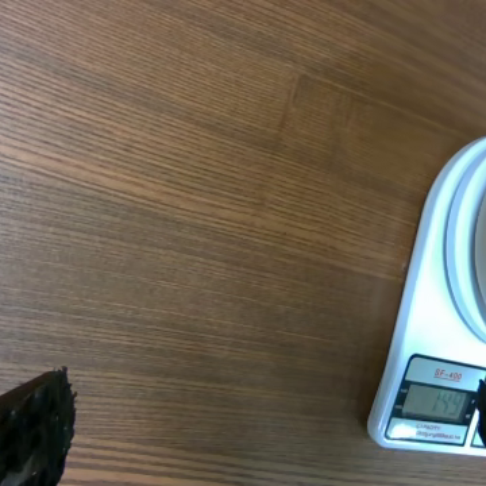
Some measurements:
How much space is there between your fingertips and the scale at (452, 350)? Answer: 8.1 in
